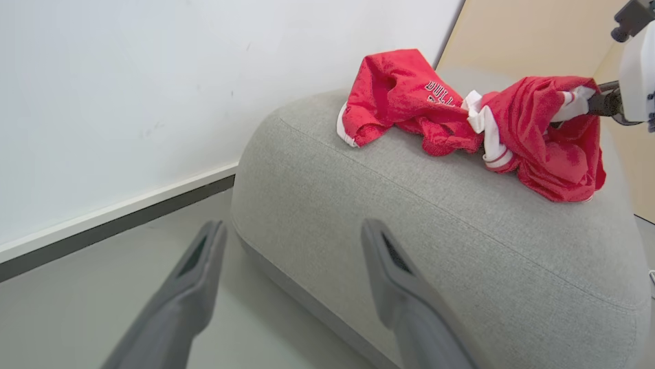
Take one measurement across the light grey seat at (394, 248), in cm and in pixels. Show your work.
Real size ≈ 55.0 cm
Edge pixels: (231, 210), (649, 309)
Apparent size = √((649 - 231)² + (309 - 210)²) = 430 px
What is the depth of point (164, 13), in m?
0.516
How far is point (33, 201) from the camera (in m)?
0.511
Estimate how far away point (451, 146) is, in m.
0.416
